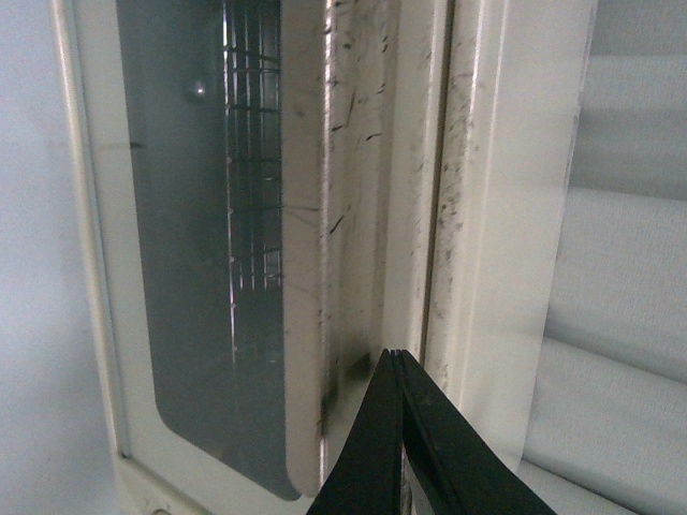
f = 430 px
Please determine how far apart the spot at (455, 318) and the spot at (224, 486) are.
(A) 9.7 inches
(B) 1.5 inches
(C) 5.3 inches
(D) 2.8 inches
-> (C) 5.3 inches
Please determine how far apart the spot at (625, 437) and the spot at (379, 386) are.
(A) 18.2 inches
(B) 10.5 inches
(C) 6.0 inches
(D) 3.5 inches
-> (B) 10.5 inches
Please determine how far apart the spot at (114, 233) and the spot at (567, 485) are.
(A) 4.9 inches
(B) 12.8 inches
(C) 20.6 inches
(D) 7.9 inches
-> (B) 12.8 inches
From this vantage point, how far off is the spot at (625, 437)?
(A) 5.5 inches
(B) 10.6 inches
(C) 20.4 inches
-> (B) 10.6 inches
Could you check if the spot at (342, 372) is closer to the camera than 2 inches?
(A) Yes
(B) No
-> (B) No
